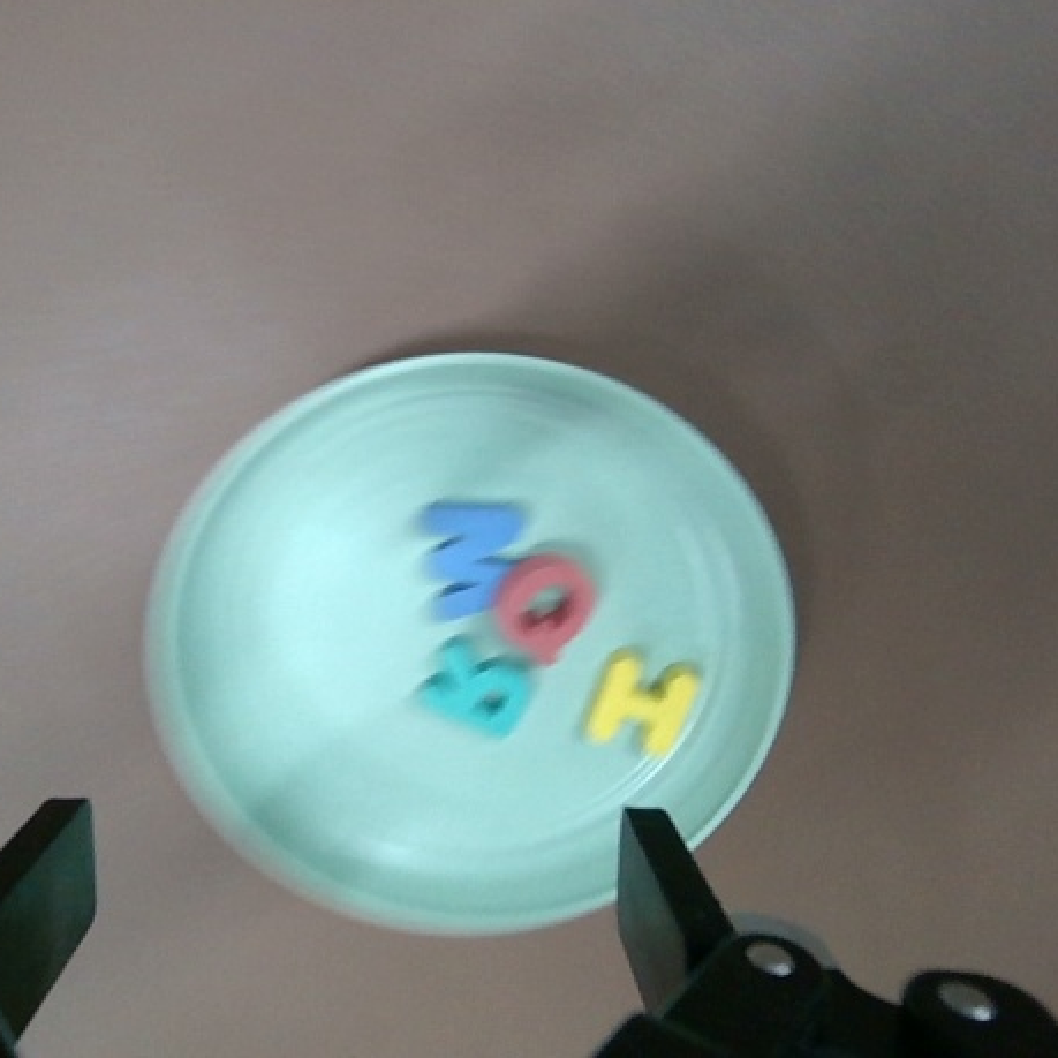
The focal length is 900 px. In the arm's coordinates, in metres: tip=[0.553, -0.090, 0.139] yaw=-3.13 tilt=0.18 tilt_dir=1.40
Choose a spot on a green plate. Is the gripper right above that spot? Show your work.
Green plate: at (432, 787)
Spot straight below the gripper: (396, 592)
Error right in the picture ≈ 0.010 m
Error up in the picture ≈ -0.074 m
Picture right, in the arm's axes = (cos(yaw), sin(yaw)) = (cos(-3.13), sin(-3.13)) = (-1.000, -0.012)
Picture up, in the arm's axes = (-sin(yaw), cos(yaw)) = (0.012, -1.000)
Move = error right · picture right + error up · picture up = 0.010 · (-1.000, -0.012) + (-0.074) · (0.012, -1.000) = (-0.011, 0.074) m
New position = tip + move = (0.553, -0.090) + (-0.011, 0.074) = (0.542, -0.016) m
Length of the move = √((-0.011)² + 0.074²) = 0.075 m
Lined up (within 0.02 m)? 0.075 ≥ 0.02, so no
